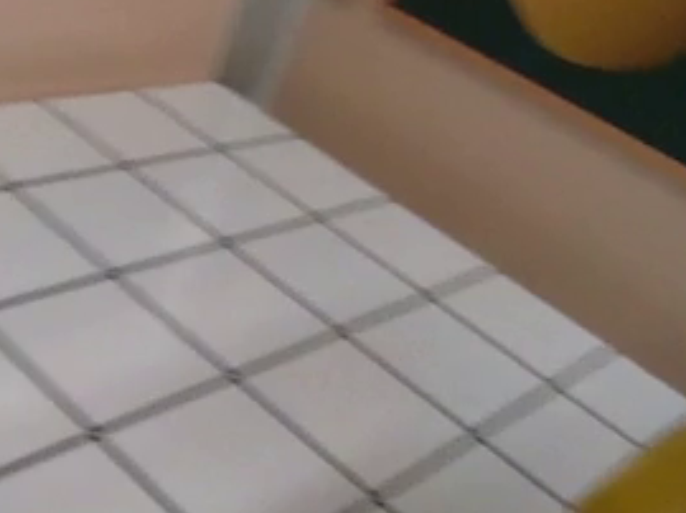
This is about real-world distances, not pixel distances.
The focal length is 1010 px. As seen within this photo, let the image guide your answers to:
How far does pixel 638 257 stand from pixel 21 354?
0.474 m

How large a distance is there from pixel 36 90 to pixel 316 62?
257 millimetres

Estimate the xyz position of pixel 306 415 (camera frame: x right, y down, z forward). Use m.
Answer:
(-0.020, 0.083, 0.529)

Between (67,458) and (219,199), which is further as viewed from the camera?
(219,199)

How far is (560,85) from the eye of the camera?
797mm

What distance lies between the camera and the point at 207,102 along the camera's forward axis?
2.764ft

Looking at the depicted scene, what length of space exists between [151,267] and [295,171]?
8.75 inches

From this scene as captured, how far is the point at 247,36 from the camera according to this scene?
0.919m

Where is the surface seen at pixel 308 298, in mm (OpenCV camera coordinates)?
(-23, 26, 634)

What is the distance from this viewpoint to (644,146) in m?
0.769

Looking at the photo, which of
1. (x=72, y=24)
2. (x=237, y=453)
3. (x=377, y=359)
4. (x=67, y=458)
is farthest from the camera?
(x=72, y=24)

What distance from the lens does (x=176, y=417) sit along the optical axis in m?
0.485

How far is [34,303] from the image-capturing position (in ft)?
1.704

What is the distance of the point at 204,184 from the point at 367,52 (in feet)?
0.769

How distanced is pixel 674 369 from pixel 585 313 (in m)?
0.073

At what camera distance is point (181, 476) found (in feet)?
1.479

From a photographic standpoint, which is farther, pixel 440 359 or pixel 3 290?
pixel 440 359

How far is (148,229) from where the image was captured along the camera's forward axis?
63.1 cm

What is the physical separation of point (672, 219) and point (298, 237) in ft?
0.870

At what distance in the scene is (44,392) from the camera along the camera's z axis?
0.463m

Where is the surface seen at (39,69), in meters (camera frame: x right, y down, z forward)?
(-0.229, -0.142, 0.750)

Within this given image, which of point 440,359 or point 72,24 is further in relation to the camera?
point 72,24

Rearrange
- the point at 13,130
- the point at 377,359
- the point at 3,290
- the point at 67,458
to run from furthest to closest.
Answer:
the point at 13,130, the point at 377,359, the point at 3,290, the point at 67,458
